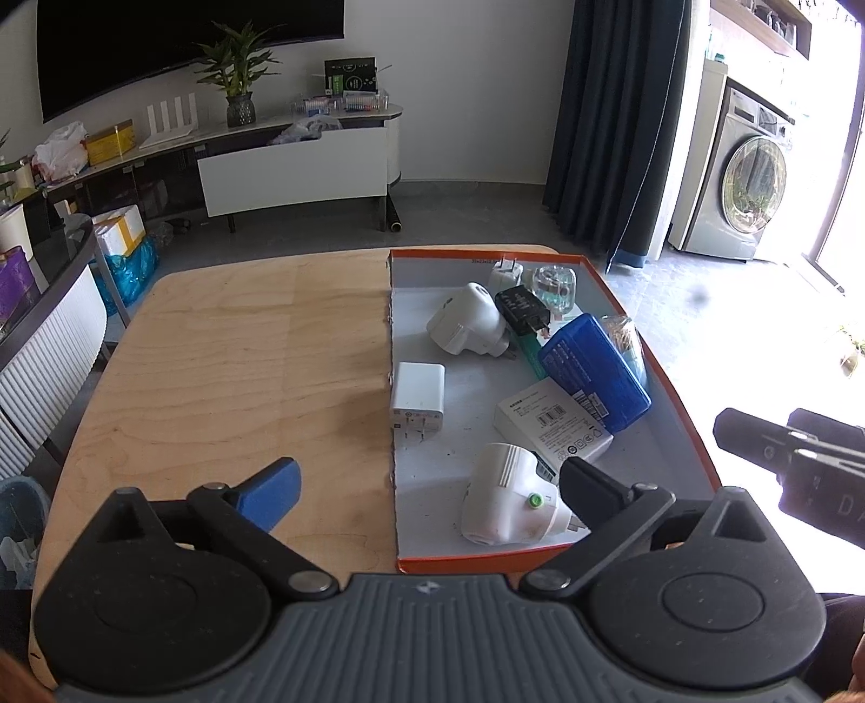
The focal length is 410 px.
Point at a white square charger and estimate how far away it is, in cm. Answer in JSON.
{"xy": [417, 397], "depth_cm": 29.8}
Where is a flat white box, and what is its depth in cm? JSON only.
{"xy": [551, 422], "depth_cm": 28.6}
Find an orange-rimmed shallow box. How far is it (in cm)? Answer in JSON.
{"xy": [662, 429], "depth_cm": 29.6}
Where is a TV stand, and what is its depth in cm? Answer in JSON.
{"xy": [292, 173], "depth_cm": 106.7}
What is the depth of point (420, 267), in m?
0.429
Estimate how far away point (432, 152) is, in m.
1.522
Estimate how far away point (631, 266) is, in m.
1.266
